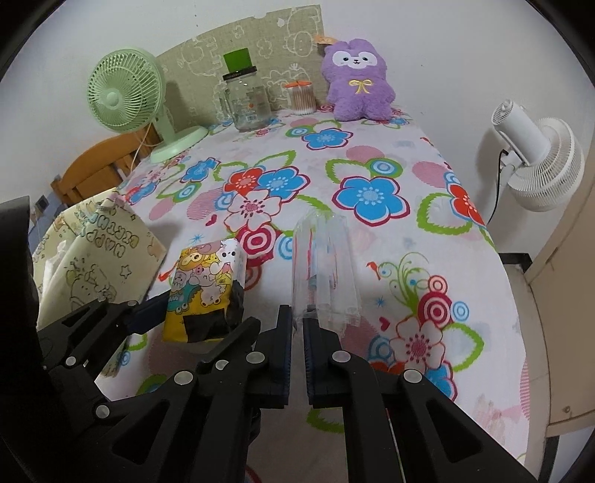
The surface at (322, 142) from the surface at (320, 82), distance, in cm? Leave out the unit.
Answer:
26.9
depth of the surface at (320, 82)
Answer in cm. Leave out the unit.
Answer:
44.3
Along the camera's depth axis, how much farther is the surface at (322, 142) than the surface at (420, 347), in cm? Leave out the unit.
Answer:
20.3
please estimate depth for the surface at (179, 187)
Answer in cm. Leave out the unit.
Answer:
33.3
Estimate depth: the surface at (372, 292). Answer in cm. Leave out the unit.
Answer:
16.1
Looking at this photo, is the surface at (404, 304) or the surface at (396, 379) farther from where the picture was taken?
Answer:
surface at (404, 304)
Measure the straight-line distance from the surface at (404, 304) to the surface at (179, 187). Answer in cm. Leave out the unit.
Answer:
35.9
